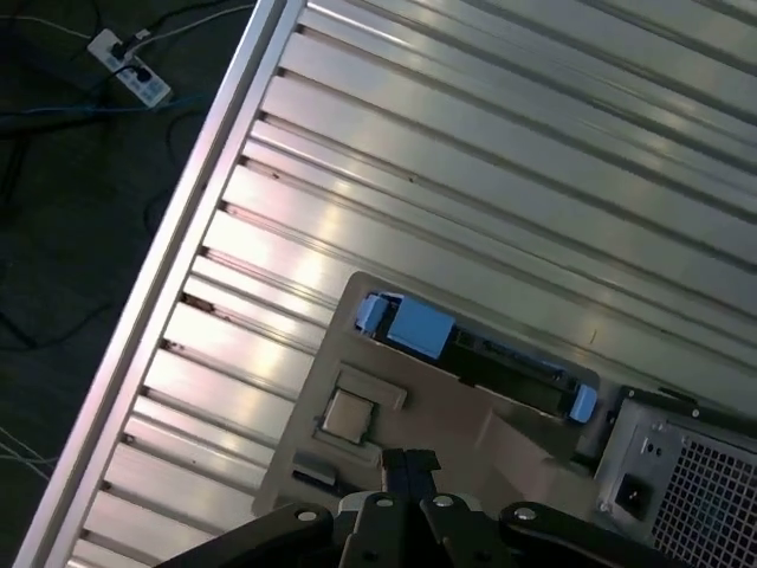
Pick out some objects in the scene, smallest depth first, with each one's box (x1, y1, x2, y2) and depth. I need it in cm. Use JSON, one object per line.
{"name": "metal power supply unit", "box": [596, 389, 757, 568], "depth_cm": 30.7}
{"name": "square silver processor chip", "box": [322, 389, 374, 444], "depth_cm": 35.5}
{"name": "white power strip", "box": [88, 30, 172, 108], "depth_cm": 120.2}

